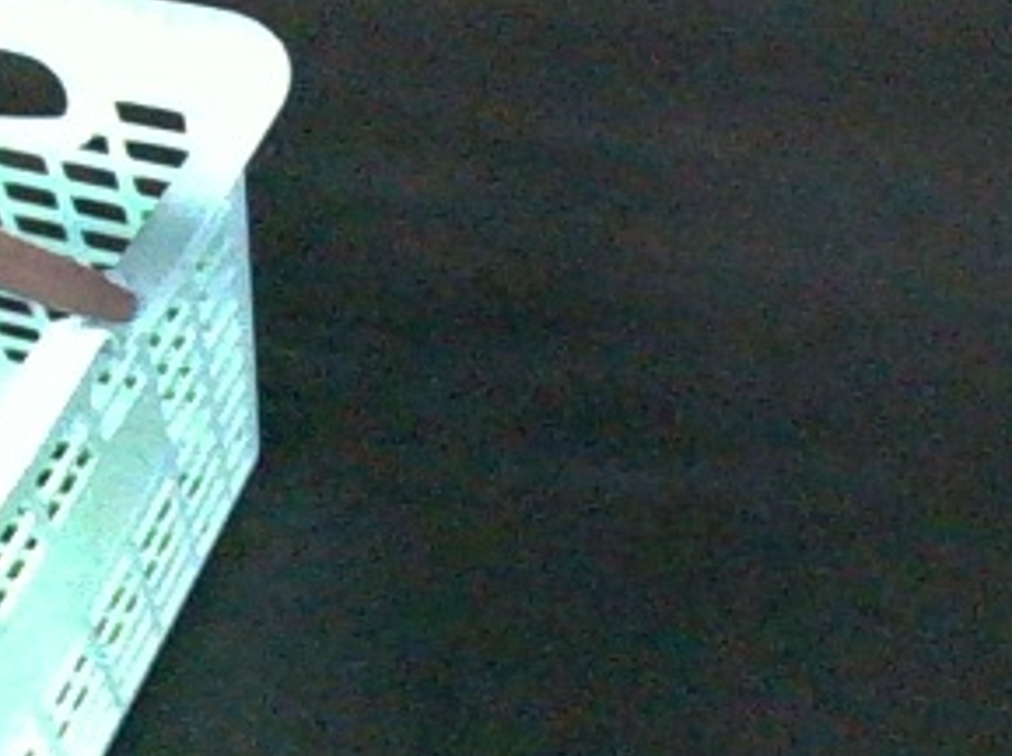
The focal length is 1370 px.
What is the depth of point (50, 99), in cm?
48.2
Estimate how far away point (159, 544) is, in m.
0.479
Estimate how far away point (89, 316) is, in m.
0.338
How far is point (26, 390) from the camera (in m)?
0.344
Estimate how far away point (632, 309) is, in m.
0.667
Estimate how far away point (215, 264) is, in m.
0.459
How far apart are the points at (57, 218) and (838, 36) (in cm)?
43.8
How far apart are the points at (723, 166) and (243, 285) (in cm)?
34.7
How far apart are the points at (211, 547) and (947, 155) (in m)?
0.398
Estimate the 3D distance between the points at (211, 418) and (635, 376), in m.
0.176
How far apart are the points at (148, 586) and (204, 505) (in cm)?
4.4
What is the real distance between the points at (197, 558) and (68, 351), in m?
0.196
